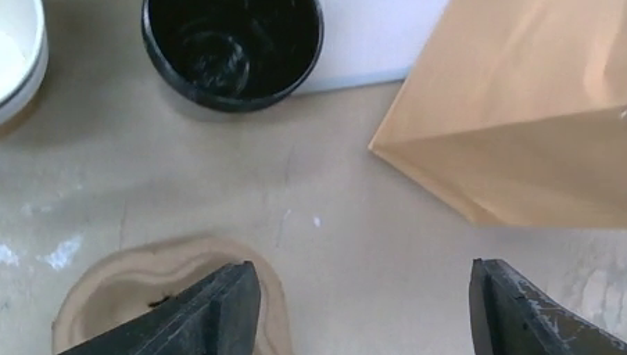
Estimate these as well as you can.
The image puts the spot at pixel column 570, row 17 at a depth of 11.0 inches.
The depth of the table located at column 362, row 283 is 16.7 inches.
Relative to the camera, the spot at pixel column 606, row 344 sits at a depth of 3.4 inches.
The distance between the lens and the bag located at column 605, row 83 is 8.9 inches.
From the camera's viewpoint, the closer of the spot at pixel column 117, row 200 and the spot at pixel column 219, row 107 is the spot at pixel column 219, row 107.
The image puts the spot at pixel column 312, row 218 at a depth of 16.5 inches.
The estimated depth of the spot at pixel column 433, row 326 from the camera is 17.2 inches.
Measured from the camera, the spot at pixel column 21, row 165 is 14.7 inches away.
